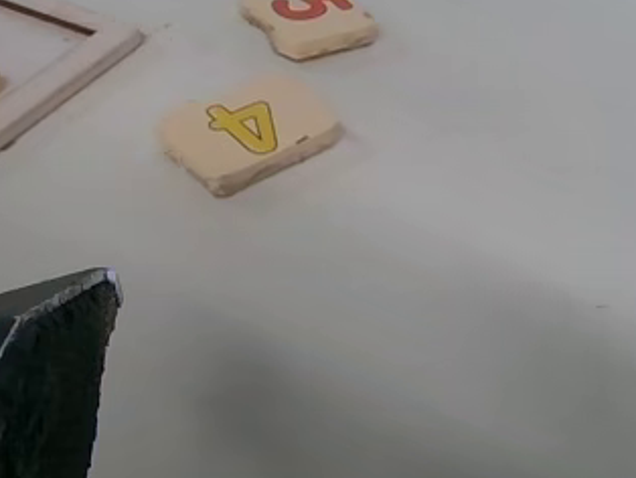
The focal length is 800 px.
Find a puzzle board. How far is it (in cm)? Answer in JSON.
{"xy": [47, 45], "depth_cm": 20.6}
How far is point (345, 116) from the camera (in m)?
0.188
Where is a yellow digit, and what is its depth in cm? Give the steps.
Position in the image: (258, 136)
Edges: (221, 131), (274, 126)
Apparent span = √((274 − 221)² + (131 − 126)²) = 53 px
True span ≈ 1.2 cm
Depth = focal length × true span ÷ apparent span = 800 × 1.2 ÷ 53 = 18.1 cm
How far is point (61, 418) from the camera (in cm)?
8.2
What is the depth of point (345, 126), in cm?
18.6
